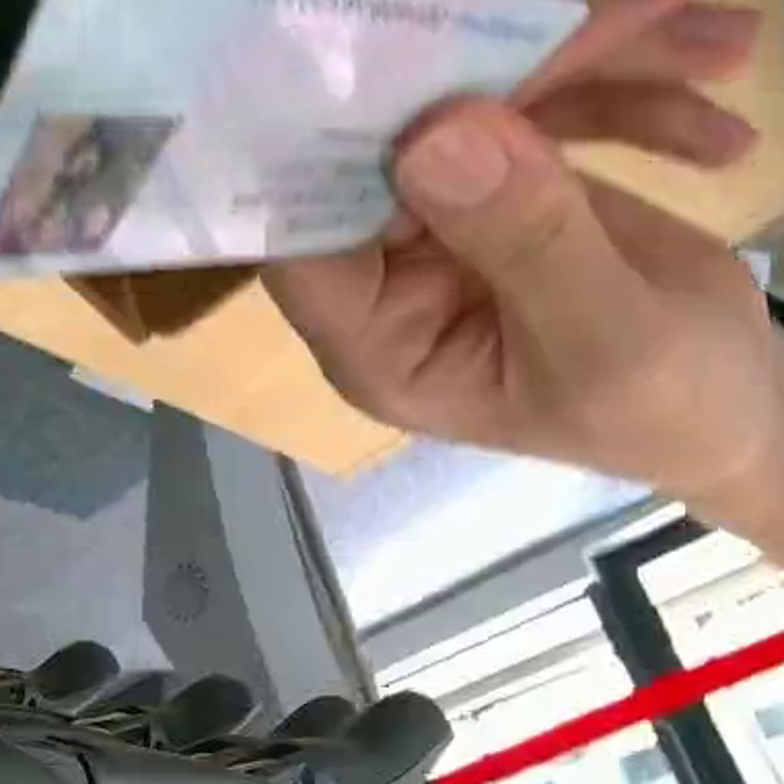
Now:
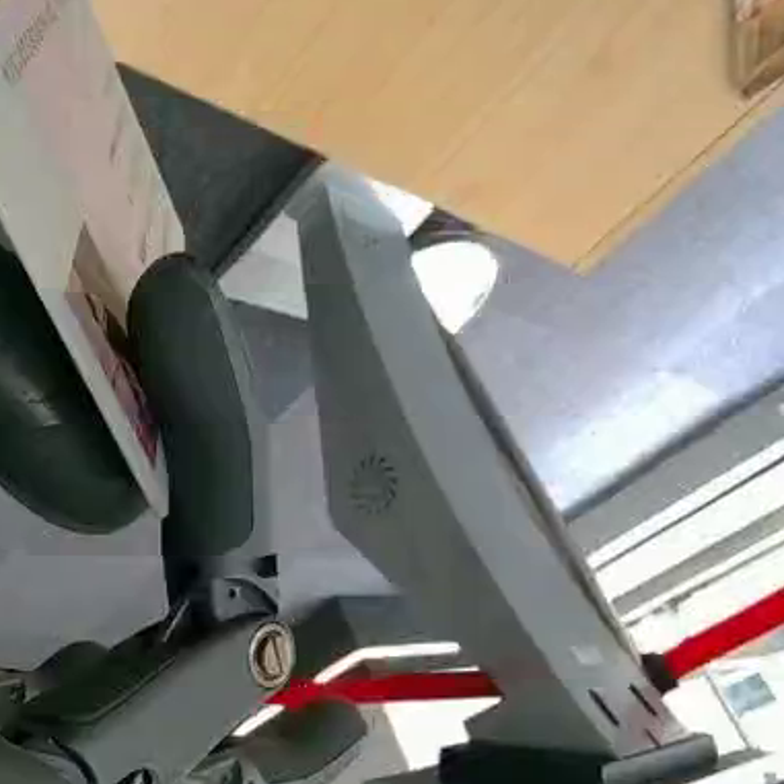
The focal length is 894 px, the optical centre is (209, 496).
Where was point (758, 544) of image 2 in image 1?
[552, 671]
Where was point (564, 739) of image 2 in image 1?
out of view
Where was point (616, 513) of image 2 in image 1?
[432, 625]
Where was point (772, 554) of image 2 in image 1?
[566, 679]
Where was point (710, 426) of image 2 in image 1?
[523, 558]
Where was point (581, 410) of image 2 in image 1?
[408, 529]
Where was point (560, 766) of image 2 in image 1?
out of view
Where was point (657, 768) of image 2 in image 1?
out of view
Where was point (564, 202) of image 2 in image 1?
[324, 429]
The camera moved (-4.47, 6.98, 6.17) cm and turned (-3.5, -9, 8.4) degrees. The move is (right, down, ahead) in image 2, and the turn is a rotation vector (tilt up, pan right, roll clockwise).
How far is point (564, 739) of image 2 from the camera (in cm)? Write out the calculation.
In image 1: out of view, so can't triangulate
Estimated depth ≈ 106.8 cm
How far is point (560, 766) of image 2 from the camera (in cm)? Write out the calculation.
In image 1: out of view, so can't triangulate
Estimated depth ≈ 105.3 cm
